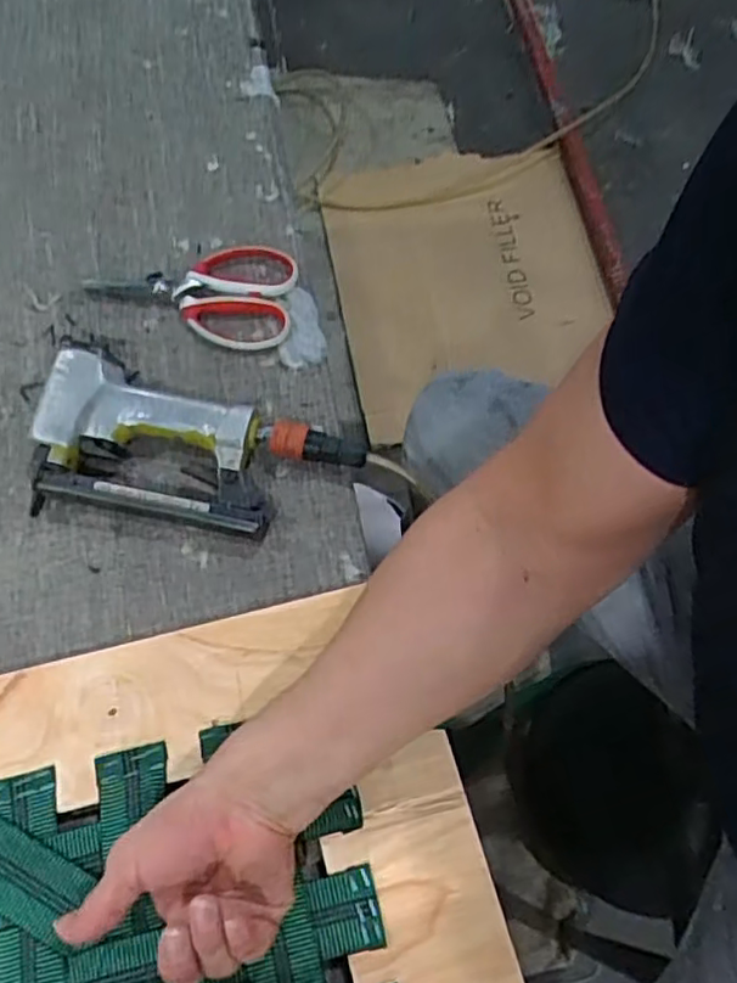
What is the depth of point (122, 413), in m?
0.558
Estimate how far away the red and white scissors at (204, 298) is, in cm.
65.5
